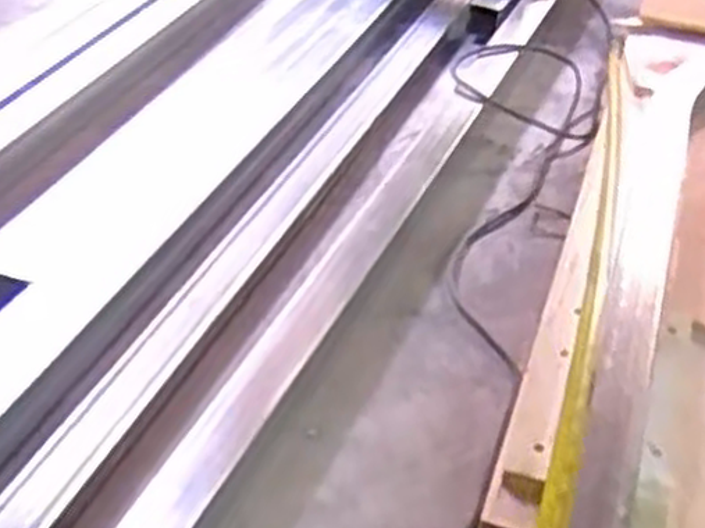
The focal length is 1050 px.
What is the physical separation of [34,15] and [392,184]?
638 mm

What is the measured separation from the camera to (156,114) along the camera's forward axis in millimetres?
1231

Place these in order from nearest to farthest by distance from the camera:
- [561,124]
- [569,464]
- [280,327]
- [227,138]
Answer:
1. [569,464]
2. [280,327]
3. [227,138]
4. [561,124]

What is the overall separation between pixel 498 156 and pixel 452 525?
0.58 m

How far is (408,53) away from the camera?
4.682ft

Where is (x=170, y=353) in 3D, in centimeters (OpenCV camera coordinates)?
(-16.1, 7.9, 93.2)

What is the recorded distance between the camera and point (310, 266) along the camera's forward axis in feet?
3.42

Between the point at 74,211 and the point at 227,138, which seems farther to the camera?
the point at 227,138

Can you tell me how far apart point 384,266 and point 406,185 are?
8.9 centimetres

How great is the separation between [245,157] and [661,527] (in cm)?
59.2

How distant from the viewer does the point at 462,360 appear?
3.190 ft

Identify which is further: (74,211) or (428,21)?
(428,21)

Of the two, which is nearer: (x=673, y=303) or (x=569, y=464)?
(x=569, y=464)

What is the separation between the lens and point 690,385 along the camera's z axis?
0.93m

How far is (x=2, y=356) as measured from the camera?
876 mm

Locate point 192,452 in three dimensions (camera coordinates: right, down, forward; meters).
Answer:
(-0.121, 0.143, 0.804)

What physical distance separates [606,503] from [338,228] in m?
0.44

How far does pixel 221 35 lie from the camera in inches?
56.83

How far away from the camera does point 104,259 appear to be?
39.00 inches

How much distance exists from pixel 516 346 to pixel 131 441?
0.36 m

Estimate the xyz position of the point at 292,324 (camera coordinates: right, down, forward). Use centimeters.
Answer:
(-5.3, 5.4, 93.4)

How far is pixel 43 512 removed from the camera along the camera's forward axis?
79.5 cm

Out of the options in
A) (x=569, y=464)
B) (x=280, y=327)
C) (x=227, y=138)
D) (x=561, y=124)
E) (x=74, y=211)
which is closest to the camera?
(x=569, y=464)
